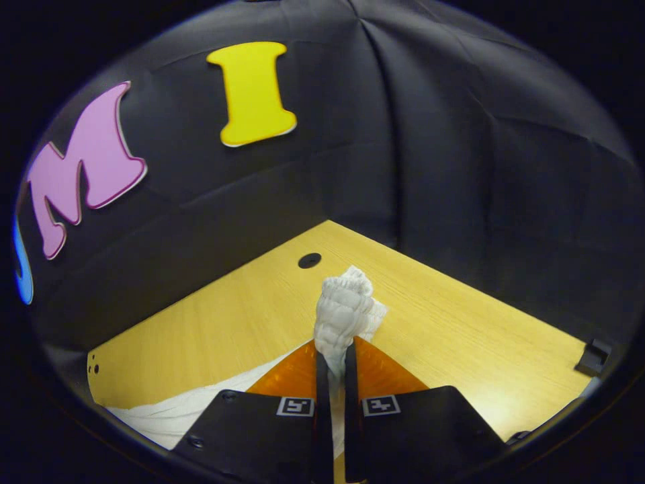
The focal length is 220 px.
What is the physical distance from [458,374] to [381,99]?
0.685 metres

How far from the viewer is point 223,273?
51.4 cm

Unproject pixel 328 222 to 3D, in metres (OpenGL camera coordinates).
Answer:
(0.019, 0.065, -0.639)

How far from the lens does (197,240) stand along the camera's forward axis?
0.448 m

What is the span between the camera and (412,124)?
0.459 m

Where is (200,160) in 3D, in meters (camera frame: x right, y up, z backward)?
(-0.254, 0.190, -0.365)

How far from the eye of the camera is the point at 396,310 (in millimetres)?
269

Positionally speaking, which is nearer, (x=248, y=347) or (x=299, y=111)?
(x=248, y=347)

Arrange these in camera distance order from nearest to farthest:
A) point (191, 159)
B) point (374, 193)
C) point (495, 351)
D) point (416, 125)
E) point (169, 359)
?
point (495, 351) → point (169, 359) → point (191, 159) → point (416, 125) → point (374, 193)

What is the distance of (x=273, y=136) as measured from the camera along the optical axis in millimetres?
423

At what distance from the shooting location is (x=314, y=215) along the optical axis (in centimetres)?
61.2

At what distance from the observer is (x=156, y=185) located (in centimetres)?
32.8

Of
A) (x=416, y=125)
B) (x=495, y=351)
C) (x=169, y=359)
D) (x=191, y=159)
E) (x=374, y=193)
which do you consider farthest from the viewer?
(x=374, y=193)

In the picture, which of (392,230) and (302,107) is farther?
(392,230)

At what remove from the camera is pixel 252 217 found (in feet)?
1.675

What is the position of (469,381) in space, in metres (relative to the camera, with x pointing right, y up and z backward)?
(0.149, -0.162, -0.136)

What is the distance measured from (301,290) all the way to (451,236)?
0.469 meters

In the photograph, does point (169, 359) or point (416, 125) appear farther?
point (416, 125)

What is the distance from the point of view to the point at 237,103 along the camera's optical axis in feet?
1.101

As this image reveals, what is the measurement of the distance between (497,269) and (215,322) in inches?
29.10

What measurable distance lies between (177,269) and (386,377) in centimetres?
53.0

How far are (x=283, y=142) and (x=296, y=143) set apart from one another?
37mm

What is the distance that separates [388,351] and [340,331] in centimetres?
13.3
